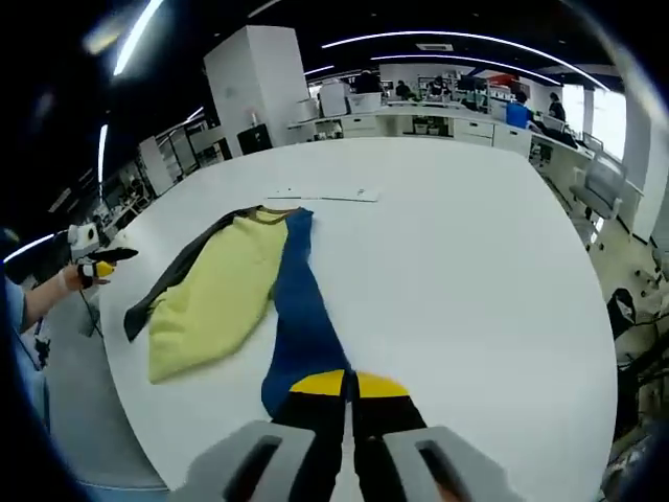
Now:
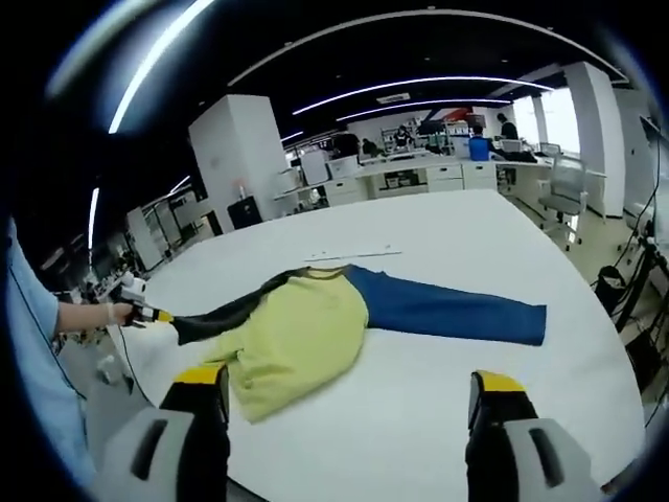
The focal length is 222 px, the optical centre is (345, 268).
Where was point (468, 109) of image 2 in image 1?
[514, 76]
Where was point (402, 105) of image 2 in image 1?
[444, 56]
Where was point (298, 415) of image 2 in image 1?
[178, 387]
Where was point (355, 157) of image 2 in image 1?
[379, 95]
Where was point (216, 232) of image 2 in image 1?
[226, 158]
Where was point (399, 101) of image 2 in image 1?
[441, 52]
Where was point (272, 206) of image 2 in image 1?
[284, 134]
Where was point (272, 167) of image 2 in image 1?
[290, 98]
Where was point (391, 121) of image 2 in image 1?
[430, 70]
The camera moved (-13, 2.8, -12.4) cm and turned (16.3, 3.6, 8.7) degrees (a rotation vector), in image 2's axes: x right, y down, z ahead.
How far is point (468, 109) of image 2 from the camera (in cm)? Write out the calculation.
Same point in image 1: (514, 76)
Lens distortion: too large to triangulate
Depth ≈ 449.3 cm
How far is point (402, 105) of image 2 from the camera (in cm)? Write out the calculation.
Same point in image 1: (444, 56)
Lens distortion: too large to triangulate
Depth ≈ 486.0 cm
